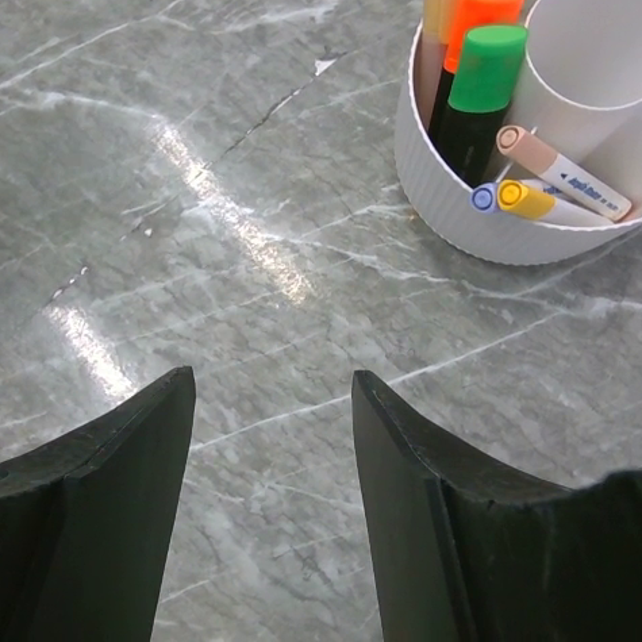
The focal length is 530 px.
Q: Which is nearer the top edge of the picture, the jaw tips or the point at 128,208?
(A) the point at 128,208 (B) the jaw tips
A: A
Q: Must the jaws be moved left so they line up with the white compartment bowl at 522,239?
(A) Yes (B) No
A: B
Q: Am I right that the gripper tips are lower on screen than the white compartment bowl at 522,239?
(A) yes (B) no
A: A
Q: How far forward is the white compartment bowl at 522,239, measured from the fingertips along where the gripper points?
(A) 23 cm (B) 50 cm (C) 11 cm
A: C
